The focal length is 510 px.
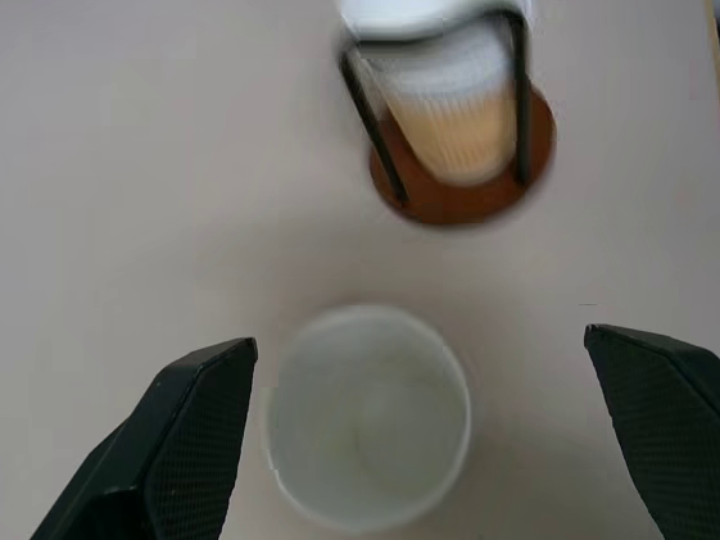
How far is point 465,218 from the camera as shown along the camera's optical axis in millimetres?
271

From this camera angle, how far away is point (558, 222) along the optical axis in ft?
0.852

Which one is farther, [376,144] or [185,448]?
[376,144]

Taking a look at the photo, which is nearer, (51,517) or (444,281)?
(51,517)

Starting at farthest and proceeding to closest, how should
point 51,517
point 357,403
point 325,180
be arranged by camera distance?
point 325,180
point 357,403
point 51,517

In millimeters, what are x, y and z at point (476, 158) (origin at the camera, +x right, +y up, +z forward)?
(59, 56, 258)

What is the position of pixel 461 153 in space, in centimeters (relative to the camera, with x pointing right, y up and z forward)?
(5.0, 5.8, 25.2)

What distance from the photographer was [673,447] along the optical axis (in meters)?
0.074

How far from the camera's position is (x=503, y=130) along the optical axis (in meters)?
0.246

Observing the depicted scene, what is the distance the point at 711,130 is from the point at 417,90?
0.163 meters

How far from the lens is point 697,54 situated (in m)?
0.275

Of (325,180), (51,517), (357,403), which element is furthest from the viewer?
(325,180)

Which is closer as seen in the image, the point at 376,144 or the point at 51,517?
the point at 51,517

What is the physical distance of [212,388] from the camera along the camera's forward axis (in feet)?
0.261

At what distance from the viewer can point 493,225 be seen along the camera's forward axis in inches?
10.57

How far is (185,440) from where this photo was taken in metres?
0.069

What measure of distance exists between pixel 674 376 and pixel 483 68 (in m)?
0.160

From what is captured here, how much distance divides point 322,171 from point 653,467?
256 mm

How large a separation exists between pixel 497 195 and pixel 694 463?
0.705 feet

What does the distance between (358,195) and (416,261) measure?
0.055 m

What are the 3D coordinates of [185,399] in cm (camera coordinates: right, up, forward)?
(-2.5, -1.8, 7.1)

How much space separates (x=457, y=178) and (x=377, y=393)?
0.401ft

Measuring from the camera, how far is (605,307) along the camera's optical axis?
0.239 m
